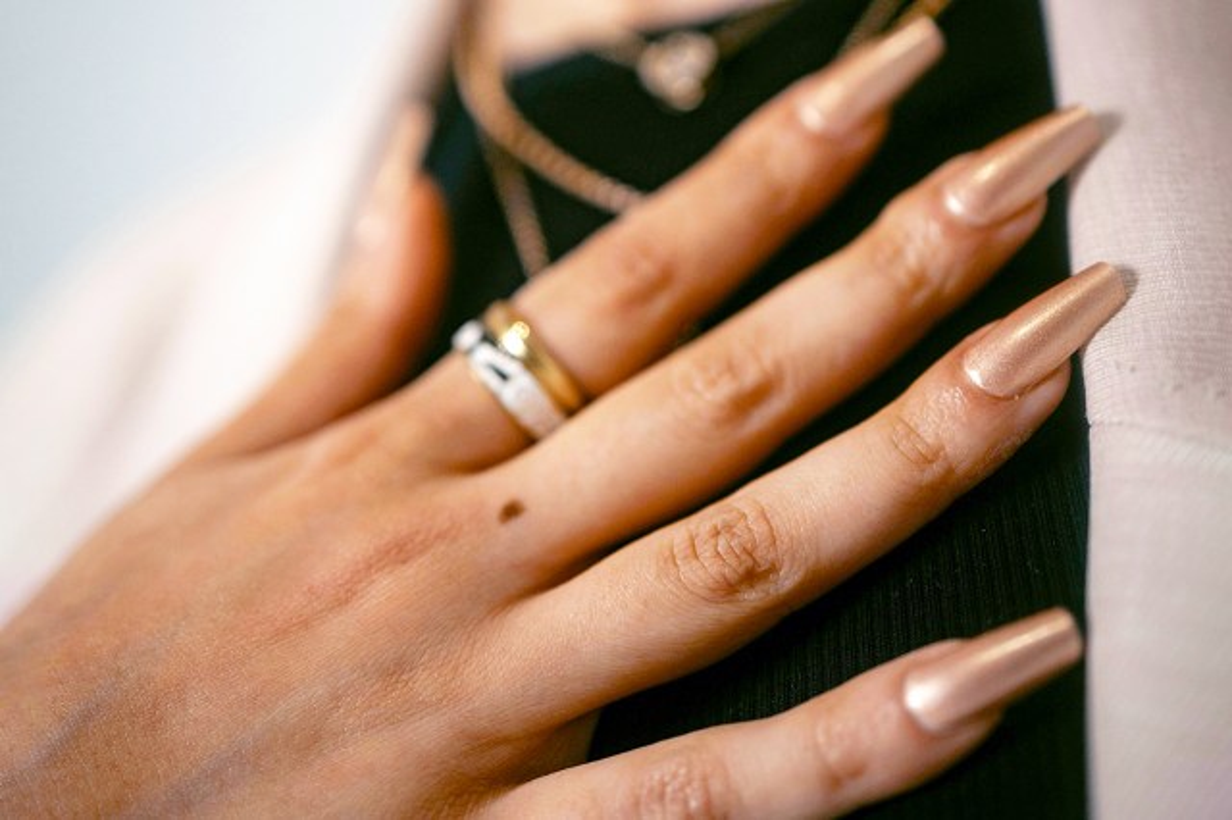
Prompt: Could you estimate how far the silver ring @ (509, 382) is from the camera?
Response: 20.6 centimetres

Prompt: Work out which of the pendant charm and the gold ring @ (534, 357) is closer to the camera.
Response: The gold ring

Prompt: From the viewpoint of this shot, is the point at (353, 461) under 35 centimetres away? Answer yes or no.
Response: Yes

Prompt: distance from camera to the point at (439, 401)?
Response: 20.7 centimetres

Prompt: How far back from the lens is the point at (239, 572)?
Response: 19.6 centimetres

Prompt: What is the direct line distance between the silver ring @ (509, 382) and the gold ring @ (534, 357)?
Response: 0.5 centimetres

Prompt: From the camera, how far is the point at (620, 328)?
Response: 20.8 centimetres

